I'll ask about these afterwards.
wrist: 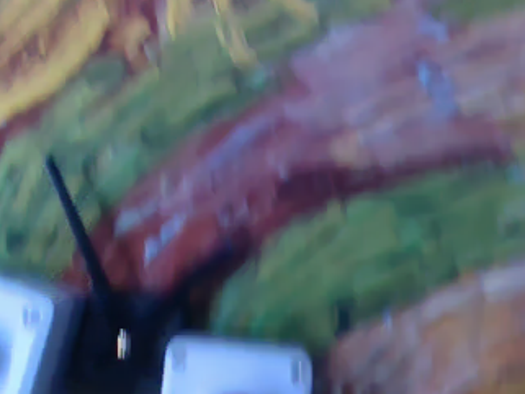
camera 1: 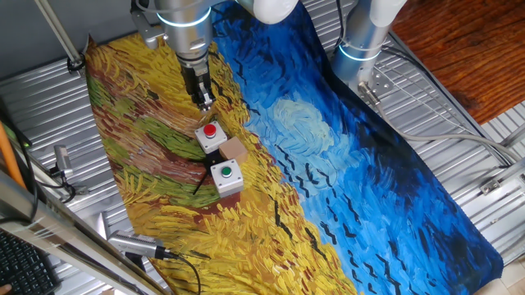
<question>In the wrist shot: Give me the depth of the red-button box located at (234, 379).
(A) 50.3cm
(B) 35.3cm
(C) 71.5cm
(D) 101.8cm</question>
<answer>B</answer>
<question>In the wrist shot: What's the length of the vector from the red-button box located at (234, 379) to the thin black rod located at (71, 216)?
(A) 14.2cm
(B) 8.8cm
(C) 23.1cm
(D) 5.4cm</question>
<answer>A</answer>
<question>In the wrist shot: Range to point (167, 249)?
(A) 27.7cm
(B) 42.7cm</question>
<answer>B</answer>
